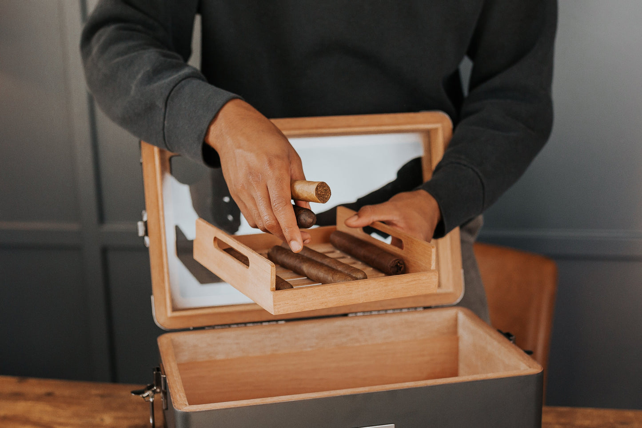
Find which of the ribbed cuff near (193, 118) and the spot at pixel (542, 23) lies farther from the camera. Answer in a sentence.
The spot at pixel (542, 23) is further.
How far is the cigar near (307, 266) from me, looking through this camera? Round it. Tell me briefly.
About 83 centimetres from the camera.
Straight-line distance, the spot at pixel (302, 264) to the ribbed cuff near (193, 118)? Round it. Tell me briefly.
18 centimetres
